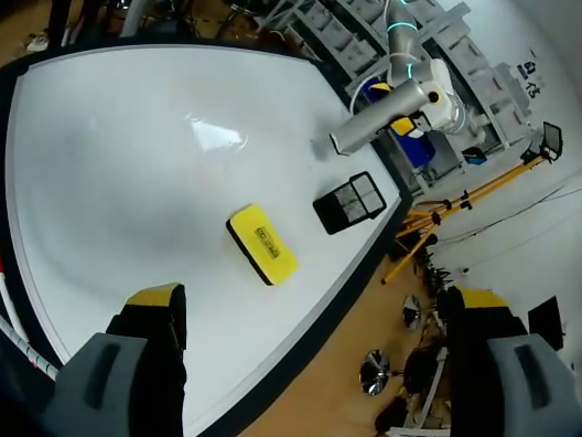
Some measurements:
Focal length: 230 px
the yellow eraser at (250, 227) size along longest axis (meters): 0.108
